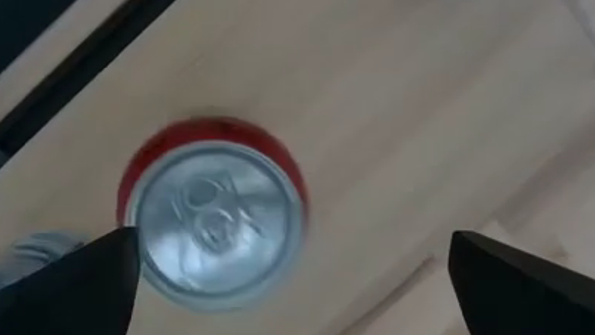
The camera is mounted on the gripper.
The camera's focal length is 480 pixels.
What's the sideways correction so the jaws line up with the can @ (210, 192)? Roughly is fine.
Left by 3 cm.

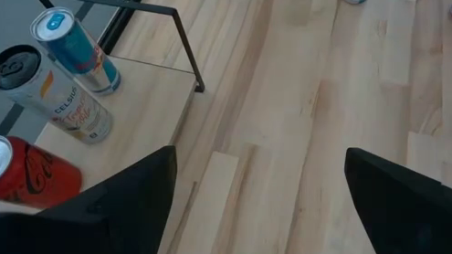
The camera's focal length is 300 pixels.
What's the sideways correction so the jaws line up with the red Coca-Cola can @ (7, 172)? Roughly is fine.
Left by 24 cm.

